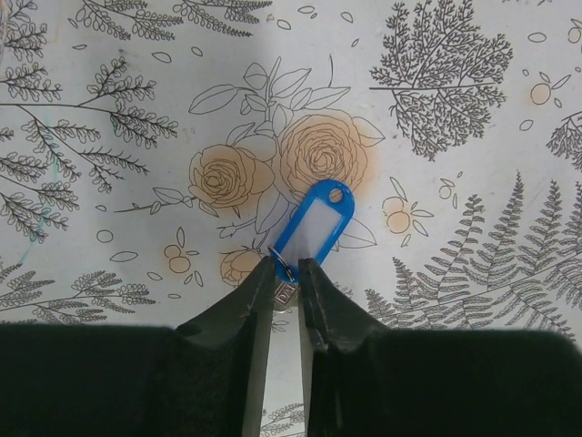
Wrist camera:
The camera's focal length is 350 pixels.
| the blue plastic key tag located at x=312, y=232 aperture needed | 2.2 cm |
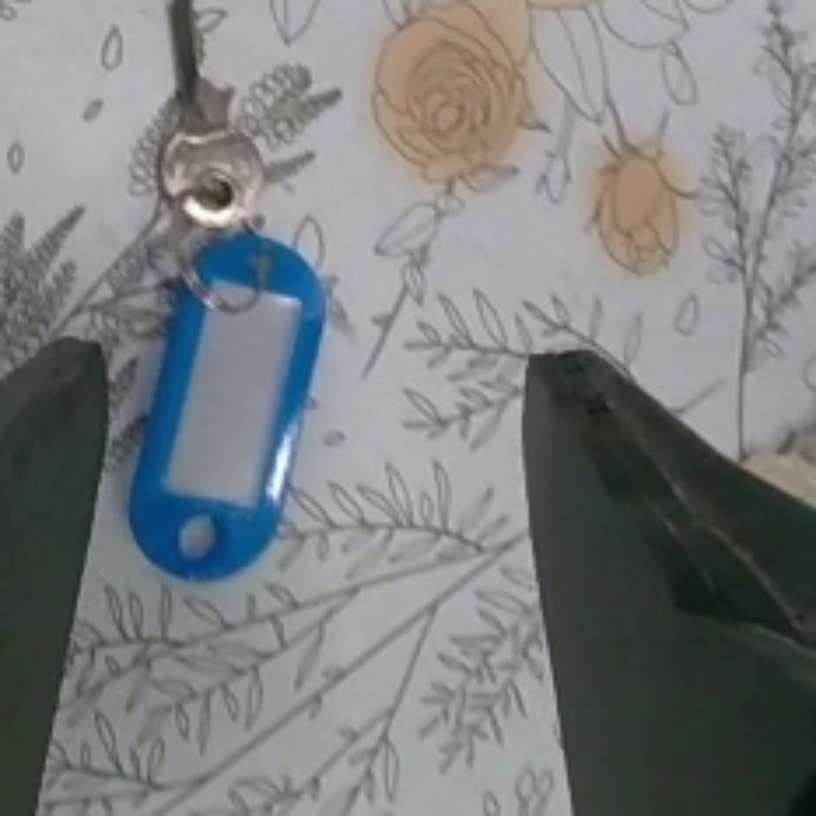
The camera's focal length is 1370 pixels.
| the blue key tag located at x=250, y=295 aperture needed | 2.1 cm |
